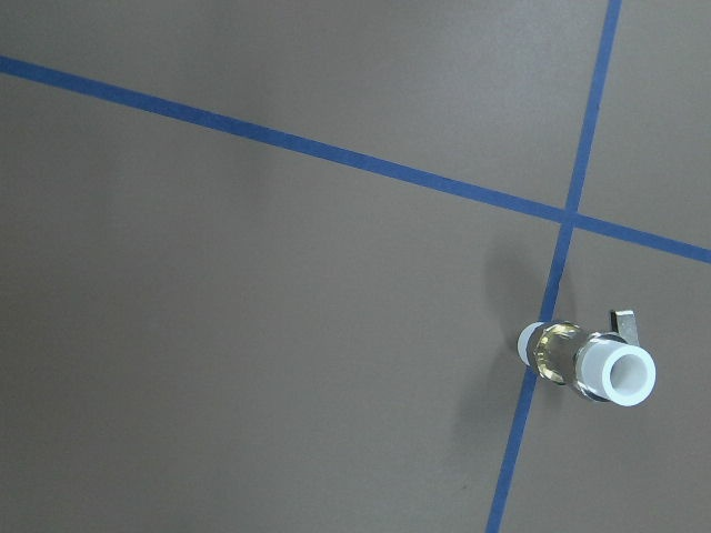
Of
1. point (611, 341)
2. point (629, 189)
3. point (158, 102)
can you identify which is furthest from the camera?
point (629, 189)

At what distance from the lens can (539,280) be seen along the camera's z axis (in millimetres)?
369

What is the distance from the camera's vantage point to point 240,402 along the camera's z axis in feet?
1.12

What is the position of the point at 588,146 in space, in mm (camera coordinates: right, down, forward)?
(167, -88, 371)

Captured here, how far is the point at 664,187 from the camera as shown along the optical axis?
38.1 centimetres

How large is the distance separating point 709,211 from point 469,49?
22.0 cm

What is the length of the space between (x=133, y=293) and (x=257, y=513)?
0.17 meters

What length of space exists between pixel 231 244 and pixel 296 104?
10.1cm

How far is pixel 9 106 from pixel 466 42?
296mm

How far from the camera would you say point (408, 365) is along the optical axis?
357mm

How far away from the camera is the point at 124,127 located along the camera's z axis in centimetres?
32.4

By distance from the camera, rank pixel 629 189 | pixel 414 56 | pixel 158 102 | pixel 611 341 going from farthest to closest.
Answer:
pixel 629 189, pixel 414 56, pixel 158 102, pixel 611 341

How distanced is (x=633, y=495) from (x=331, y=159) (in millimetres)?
336

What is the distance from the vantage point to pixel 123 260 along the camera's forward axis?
0.33 metres

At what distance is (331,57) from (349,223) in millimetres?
110

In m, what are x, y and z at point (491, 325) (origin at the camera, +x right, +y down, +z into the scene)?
(0.096, 0.040, 0.365)

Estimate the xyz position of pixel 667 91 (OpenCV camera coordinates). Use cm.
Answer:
(22.9, -13.1, 37.8)

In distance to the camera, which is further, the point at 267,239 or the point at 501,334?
the point at 501,334

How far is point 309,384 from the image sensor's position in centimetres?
34.8

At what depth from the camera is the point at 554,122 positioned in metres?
0.37

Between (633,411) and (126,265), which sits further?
(633,411)

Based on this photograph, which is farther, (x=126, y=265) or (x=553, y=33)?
(x=553, y=33)

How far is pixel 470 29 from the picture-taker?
1.161 feet
